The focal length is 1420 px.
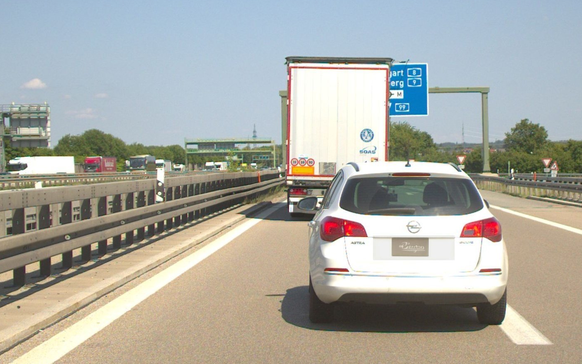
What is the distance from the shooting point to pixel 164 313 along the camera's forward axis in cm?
1388

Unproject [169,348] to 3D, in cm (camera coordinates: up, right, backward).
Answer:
(-131, -97, -1132)

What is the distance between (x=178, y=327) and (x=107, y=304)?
2083mm

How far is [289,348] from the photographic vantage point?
1133 centimetres

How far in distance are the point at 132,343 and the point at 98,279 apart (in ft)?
16.7

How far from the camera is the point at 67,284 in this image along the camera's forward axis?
52.7 ft

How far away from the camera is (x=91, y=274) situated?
17.4 m

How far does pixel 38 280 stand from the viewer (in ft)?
52.6

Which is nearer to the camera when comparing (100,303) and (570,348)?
(570,348)

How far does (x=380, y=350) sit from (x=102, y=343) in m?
2.27

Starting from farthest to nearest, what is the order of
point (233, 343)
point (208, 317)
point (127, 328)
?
1. point (208, 317)
2. point (127, 328)
3. point (233, 343)

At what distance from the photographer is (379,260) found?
11413 mm

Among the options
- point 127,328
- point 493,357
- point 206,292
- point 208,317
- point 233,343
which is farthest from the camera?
point 206,292

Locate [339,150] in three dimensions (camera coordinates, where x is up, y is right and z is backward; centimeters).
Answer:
(76, 118, -3435)

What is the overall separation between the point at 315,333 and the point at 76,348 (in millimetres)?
2136

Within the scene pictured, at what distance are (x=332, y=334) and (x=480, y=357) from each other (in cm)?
147

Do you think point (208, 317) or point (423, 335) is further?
point (208, 317)

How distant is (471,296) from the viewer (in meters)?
11.3

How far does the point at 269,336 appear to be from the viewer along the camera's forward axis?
12.1m

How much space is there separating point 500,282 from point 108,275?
23.8 feet

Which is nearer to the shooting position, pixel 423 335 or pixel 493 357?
pixel 493 357

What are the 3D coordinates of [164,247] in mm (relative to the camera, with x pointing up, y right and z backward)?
(-1042, -2034, -22865)

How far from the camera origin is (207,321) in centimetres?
1308
